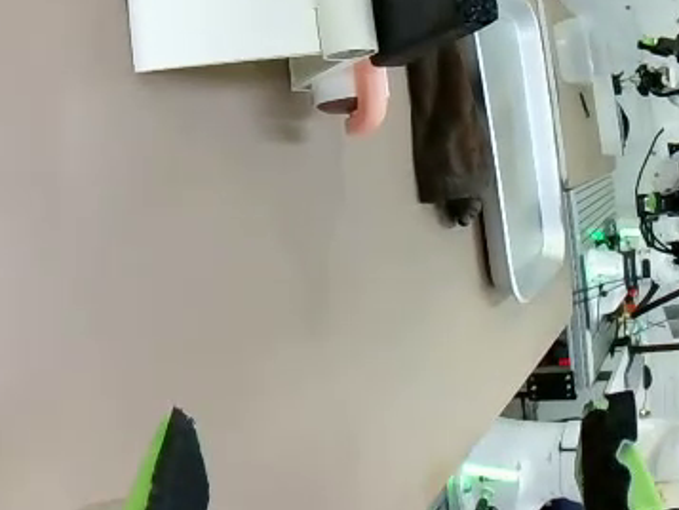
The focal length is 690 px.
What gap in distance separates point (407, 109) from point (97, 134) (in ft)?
1.067

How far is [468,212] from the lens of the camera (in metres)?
0.602

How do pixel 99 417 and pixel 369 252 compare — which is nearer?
pixel 99 417

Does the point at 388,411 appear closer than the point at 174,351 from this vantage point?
No

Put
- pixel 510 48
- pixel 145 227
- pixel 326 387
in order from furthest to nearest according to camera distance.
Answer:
pixel 510 48
pixel 326 387
pixel 145 227

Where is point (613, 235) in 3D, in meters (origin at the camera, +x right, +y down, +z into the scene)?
(1.094, -0.067, 2.619)

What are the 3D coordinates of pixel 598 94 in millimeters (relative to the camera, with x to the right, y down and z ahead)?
(1003, -607, 2493)

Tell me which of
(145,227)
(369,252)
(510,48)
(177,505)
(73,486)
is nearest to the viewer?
(177,505)

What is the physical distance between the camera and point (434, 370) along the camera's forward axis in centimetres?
56.9

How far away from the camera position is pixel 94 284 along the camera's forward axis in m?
0.271

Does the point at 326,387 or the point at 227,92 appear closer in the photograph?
the point at 227,92

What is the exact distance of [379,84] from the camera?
1.202 ft

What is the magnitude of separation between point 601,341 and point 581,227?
429 millimetres

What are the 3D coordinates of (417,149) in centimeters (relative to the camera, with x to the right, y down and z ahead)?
(6.4, -8.6, 55.7)

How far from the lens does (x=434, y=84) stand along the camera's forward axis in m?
0.567

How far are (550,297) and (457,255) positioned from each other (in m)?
0.368

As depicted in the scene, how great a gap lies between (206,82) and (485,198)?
0.398 meters

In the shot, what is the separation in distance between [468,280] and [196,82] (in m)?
0.388

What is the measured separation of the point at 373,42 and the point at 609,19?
12.806 feet

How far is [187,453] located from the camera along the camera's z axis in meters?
0.128

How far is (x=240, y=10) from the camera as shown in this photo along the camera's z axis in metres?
0.298

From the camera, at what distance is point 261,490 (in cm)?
35.7

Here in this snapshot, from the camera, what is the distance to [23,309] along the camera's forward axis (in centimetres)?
24.0
